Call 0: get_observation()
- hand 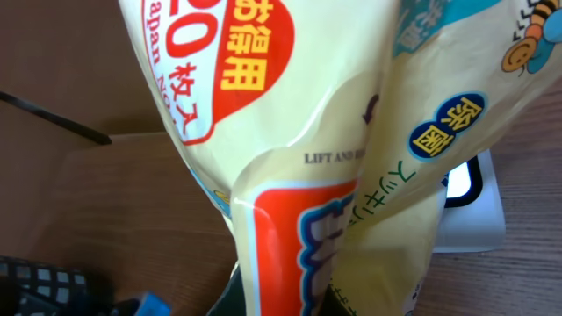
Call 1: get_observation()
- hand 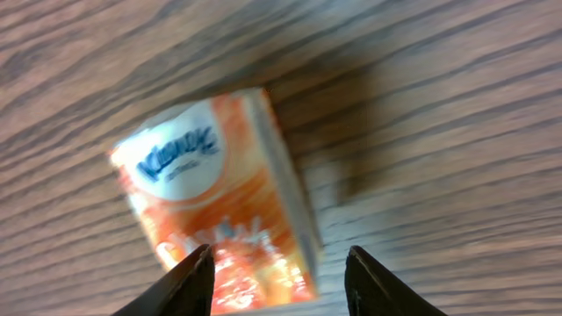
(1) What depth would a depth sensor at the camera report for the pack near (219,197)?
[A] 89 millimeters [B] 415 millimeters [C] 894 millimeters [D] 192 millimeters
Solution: [A] 89 millimeters
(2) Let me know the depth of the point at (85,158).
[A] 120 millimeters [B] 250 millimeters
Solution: [A] 120 millimeters
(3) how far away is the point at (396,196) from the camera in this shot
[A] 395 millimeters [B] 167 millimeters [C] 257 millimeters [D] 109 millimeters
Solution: [D] 109 millimeters
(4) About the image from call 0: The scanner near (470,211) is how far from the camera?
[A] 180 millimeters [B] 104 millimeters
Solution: [A] 180 millimeters
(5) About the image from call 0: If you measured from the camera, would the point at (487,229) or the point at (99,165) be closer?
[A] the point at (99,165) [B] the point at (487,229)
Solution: [B] the point at (487,229)
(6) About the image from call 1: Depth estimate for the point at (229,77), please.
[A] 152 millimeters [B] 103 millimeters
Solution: [B] 103 millimeters
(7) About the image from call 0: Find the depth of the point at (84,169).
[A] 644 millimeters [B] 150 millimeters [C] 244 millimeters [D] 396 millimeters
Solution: [A] 644 millimeters
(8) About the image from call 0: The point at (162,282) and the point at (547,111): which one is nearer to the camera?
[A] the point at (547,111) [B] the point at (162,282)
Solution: [A] the point at (547,111)
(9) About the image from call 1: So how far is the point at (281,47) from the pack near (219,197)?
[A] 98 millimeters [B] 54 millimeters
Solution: [B] 54 millimeters
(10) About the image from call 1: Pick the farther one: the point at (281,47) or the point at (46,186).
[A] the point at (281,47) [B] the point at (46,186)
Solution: [B] the point at (46,186)
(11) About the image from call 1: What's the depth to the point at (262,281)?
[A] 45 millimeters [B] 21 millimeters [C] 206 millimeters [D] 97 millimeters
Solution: [D] 97 millimeters
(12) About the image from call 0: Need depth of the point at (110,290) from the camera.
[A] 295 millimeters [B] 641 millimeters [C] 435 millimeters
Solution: [C] 435 millimeters
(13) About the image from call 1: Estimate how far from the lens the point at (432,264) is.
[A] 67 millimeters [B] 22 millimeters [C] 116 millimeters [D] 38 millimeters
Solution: [C] 116 millimeters
